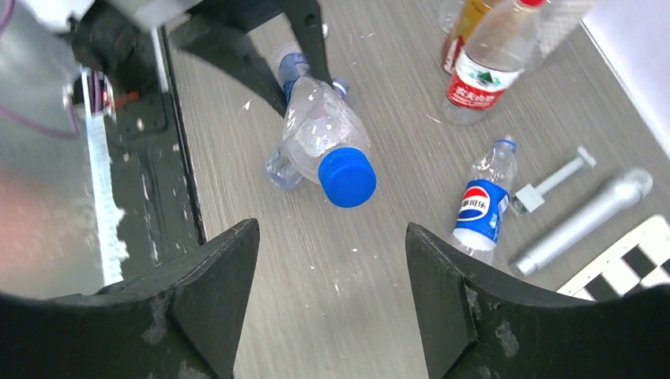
[request] Rotating the picture 90 degrees counterclockwise, which would sit farther right, the nearly plain bottle seen at 501,43 or the blue cap seen at 348,178?
1. the blue cap
2. the nearly plain bottle
[reply] 1. the blue cap
[request] Would light from a torch held at the Pepsi bottle seen at 484,201 have to travel right or left across the picture to reach the blue cap seen at 348,178?
1. right
2. left
[reply] 2. left
[request] Would choosing the nearly plain bottle seen at 501,43 be an error if the request was for whichever of the nearly plain bottle seen at 501,43 and the blue cap seen at 348,178 is further right in the image?
1. no
2. yes
[reply] 1. no
